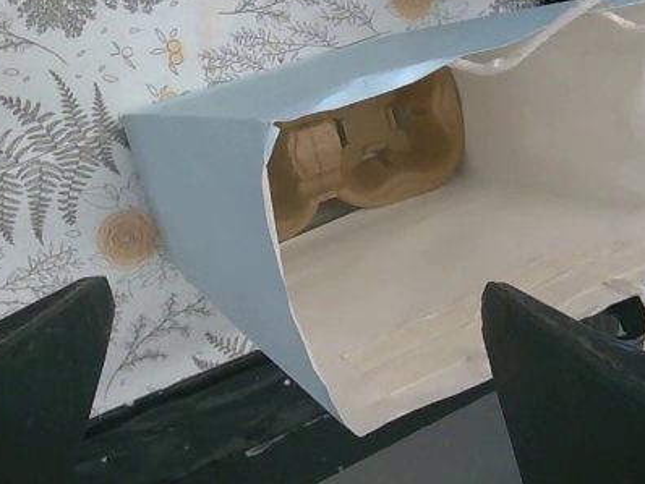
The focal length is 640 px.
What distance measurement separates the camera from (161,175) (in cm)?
35.2

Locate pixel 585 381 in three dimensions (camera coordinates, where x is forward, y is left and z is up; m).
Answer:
(0.098, -0.040, -0.021)

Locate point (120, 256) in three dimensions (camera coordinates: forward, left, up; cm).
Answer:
(43.4, 13.9, -1.0)

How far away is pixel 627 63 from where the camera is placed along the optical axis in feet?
0.991

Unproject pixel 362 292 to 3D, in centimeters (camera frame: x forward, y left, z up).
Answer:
(33.7, -2.1, -2.6)

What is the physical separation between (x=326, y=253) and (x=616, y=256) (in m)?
0.176

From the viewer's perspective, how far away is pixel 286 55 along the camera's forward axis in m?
0.462

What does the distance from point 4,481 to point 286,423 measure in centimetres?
43.2

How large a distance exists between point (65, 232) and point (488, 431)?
424 mm

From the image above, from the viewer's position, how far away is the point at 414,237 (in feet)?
1.278

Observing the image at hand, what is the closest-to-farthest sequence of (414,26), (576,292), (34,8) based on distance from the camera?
(576,292) < (34,8) < (414,26)

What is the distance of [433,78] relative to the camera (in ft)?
1.491

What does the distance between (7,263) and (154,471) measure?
0.189 metres

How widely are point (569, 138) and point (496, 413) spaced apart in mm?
340

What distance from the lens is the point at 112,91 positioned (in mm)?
413

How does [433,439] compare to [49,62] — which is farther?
[433,439]

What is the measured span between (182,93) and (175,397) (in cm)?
22.1

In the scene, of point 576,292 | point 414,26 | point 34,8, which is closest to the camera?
point 576,292

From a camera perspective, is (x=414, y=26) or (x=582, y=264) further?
(x=414, y=26)

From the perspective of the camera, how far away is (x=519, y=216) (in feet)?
1.214

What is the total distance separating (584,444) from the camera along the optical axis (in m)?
0.098

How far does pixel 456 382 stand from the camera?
240 mm
